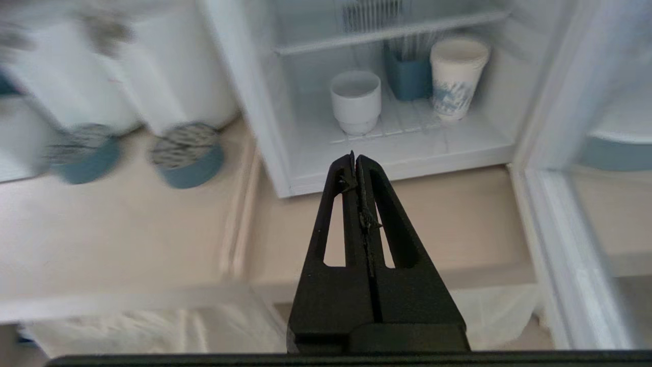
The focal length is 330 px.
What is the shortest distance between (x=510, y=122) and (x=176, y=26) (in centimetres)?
51.1

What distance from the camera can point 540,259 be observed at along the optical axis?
356mm

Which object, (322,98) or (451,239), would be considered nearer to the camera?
(451,239)

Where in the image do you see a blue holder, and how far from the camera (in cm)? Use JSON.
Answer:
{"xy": [408, 76], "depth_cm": 49.4}

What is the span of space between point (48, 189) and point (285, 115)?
50.7cm

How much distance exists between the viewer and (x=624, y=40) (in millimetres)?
266

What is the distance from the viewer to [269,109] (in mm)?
382

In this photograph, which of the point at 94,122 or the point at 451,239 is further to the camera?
the point at 94,122

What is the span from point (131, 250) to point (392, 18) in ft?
1.751

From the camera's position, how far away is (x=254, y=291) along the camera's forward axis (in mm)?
471

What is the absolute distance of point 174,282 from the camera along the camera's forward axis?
455mm

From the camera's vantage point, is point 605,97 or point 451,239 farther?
point 451,239

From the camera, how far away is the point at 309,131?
529 millimetres

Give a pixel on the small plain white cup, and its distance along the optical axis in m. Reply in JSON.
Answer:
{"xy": [355, 101], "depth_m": 0.450}

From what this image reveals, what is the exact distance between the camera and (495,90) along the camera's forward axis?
0.450m

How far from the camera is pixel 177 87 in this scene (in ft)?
1.835

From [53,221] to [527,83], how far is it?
0.752 metres

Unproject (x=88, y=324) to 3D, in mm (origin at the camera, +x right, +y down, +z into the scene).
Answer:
(-601, 356, 829)

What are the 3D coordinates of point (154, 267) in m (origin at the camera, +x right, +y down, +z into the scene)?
(-0.248, 0.120, 0.475)
